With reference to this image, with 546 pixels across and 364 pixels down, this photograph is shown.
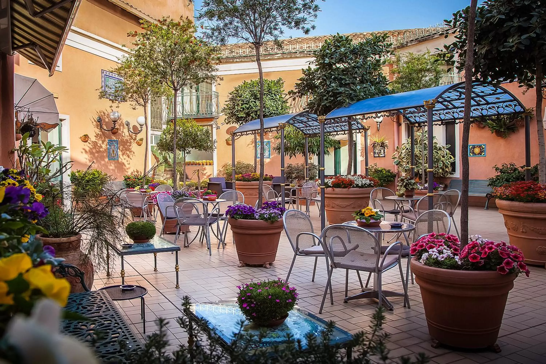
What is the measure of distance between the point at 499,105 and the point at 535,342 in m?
5.91

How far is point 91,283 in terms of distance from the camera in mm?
4043

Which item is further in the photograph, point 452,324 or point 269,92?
point 269,92

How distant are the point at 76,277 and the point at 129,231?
141 cm

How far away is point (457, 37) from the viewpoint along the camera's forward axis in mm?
6121

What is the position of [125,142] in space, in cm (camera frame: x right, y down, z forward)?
(-493, -134, 1461)

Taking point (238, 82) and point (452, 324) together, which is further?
point (238, 82)

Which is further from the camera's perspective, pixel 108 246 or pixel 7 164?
pixel 7 164

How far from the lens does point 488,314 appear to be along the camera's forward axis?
10.0 ft

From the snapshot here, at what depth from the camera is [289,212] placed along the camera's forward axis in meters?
4.74

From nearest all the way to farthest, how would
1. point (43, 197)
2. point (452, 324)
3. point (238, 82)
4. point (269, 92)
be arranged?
point (452, 324) < point (43, 197) < point (269, 92) < point (238, 82)

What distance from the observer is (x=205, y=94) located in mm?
18766

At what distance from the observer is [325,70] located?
10133 millimetres

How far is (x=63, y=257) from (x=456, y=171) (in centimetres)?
1312

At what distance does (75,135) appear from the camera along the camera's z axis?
12500mm

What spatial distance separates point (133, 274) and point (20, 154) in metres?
2.33

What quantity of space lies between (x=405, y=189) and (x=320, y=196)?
6.13ft

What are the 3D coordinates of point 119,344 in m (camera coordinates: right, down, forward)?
(-0.60, 0.64, 1.72)

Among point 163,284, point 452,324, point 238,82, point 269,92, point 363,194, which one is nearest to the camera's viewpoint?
point 452,324

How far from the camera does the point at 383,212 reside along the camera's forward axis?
7.96 m

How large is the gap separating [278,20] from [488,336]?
5.17m

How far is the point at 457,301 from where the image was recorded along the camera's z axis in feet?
10.1

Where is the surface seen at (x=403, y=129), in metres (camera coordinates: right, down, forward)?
(4.74, -1.90, 15.88)
